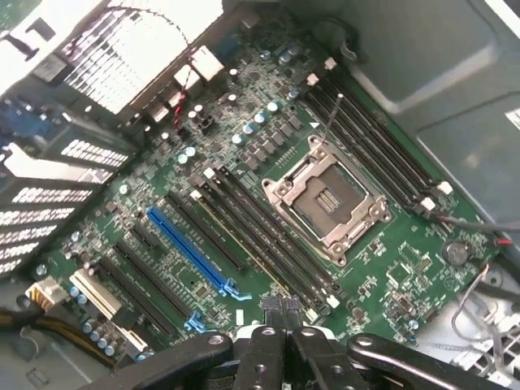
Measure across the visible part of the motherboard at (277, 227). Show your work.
True span ≈ 28.5 cm
Endpoints: (159, 349), (386, 117)
Span in the image = √((386 − 159)² + (349 − 117)²) = 325 px
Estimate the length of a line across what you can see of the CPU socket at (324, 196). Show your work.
True span ≈ 8.5 cm
Endpoints: (294, 166), (363, 235)
Span in the image = √((363 − 294)² + (235 − 166)²) = 98 px
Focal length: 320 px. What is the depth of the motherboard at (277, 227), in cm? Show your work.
Distance from the camera = focal length × true span / span in the image = 320 × 28.5 / 325 = 28.1 cm
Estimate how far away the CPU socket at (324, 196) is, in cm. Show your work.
Distance from the camera = focal length × true span / span in the image = 320 × 8.5 / 98 = 27.8 cm
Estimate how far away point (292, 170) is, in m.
0.28
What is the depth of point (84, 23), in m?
0.13
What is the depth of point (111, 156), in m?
0.24
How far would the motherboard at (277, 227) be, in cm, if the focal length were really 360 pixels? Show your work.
Distance from the camera = focal length × true span / span in the image = 360 × 28.5 / 325 = 31.6 cm
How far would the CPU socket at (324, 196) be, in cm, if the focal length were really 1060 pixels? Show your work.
Distance from the camera = focal length × true span / span in the image = 1060 × 8.5 / 98 = 91.9 cm
